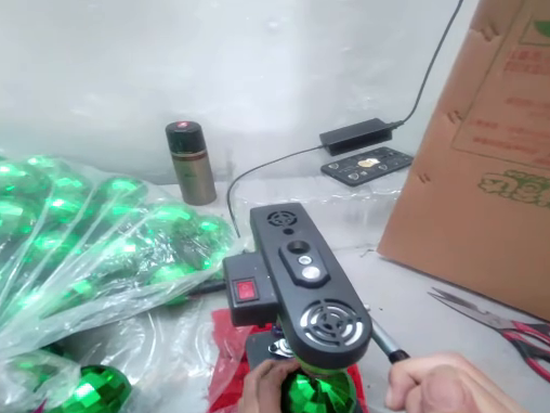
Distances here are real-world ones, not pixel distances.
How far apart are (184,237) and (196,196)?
9.65 inches

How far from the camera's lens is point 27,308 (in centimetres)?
32.9

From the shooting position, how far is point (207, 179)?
0.645 metres

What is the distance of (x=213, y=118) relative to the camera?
0.667m

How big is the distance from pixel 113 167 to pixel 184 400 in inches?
22.88

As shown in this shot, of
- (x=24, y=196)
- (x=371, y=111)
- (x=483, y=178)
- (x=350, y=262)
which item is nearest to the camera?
(x=483, y=178)

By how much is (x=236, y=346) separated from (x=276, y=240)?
23.1 centimetres

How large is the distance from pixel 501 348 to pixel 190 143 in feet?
1.894

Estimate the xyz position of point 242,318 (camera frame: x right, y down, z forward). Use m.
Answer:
(-0.021, 0.097, 0.229)

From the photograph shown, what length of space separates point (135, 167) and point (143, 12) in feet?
1.237

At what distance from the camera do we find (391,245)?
497 mm

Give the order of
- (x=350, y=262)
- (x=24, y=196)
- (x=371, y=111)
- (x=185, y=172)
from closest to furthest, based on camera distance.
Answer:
(x=24, y=196) < (x=350, y=262) < (x=185, y=172) < (x=371, y=111)

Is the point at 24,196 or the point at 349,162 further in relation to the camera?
the point at 349,162

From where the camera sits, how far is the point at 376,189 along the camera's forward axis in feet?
1.661

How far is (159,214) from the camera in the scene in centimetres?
43.6

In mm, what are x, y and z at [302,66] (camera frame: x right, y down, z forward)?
(49, -339, 597)

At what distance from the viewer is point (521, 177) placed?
34.1cm

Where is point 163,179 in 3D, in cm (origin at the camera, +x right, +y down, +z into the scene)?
(-25.2, -8.1, 77.2)

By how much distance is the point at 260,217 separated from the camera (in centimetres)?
28.6

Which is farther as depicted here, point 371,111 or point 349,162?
point 371,111

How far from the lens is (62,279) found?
1.147ft

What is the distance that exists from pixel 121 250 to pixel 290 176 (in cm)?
28.0

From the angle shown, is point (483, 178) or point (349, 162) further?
point (349, 162)
